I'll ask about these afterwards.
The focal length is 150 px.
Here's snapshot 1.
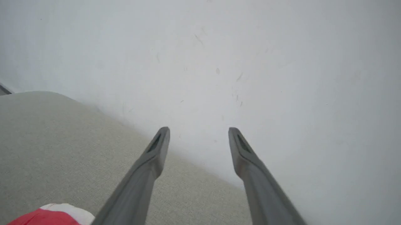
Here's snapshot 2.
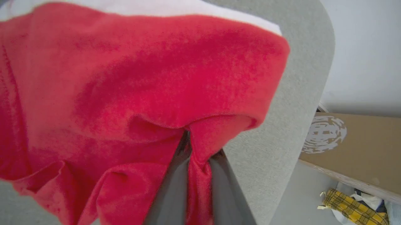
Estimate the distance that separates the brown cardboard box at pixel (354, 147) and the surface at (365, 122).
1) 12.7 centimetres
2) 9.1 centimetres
2
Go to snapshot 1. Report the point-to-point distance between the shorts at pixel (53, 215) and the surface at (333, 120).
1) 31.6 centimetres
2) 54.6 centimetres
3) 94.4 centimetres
2
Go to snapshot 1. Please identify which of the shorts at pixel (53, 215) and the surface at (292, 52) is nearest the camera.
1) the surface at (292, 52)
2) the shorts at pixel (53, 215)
2
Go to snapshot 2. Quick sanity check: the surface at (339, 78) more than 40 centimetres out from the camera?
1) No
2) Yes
2
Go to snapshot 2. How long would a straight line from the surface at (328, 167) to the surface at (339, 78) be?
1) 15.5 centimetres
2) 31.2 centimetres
2
